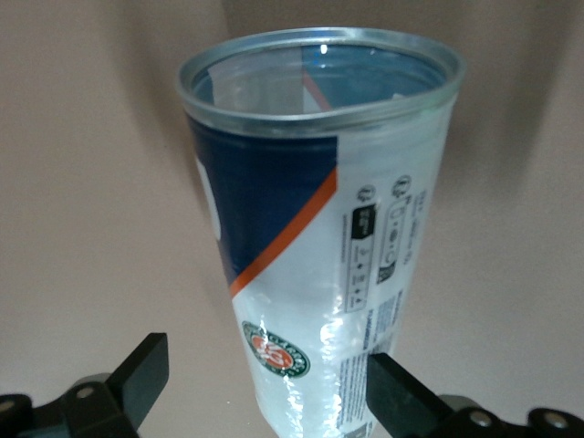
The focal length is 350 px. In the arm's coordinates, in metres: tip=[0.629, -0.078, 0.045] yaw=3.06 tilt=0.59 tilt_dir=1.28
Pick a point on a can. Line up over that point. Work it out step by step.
Can: pixel (319, 123)
Where the gripper would land: (272, 356)
Error right in the picture: about 0.020 m
Error up in the picture: about 0.118 m
Picture right, in the arm's axes = (cos(yaw), sin(yaw)) = (cos(3.06), sin(3.06)) = (-0.997, 0.082)
Picture up, in the arm's axes = (-sin(yaw), cos(yaw)) = (-0.082, -0.997)
Move = error right * picture right + error up * picture up = 0.020 * (-0.997, 0.082) + 0.118 * (-0.082, -0.997) = (-0.030, -0.116) m
Goal = tip + move = (0.629, -0.078) + (-0.030, -0.116) = (0.599, -0.194) m
Length of the move = sqrt((-0.030)^2 + (-0.116)^2) = 0.120 m
Lined up to begin with (within 0.02 m)? 0.120 >= 0.02, so no
